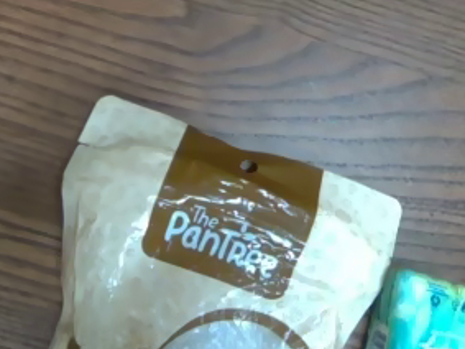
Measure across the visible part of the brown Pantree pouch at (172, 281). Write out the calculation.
Physical size ≈ 13.3 cm
Opposite edges: (63, 243), (345, 341)
Apparent size = sqrt((345 - 63)^2 + (341 - 243)^2) = 299 px
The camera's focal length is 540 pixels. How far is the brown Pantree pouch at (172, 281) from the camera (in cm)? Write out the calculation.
Distance from the camera = focal length * physical size / apparent size = 540 * 13.3 / 299 = 24.0 cm
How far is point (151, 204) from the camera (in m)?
0.225
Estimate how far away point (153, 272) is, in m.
0.220
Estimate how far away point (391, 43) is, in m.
0.280
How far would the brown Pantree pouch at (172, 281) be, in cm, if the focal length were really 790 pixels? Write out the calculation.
Distance from the camera = focal length * physical size / apparent size = 790 * 13.3 / 299 = 35.1 cm
